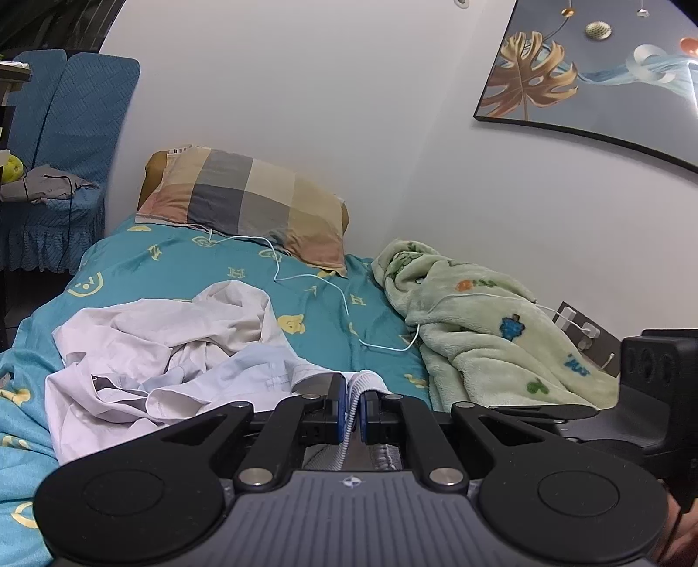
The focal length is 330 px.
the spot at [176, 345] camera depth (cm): 34.7
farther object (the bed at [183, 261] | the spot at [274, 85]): spot at [274, 85]
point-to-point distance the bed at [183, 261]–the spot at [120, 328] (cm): 34.7
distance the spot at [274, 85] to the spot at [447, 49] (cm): 91.6
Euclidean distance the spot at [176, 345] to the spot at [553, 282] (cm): 96.0
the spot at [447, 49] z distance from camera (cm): 123.1
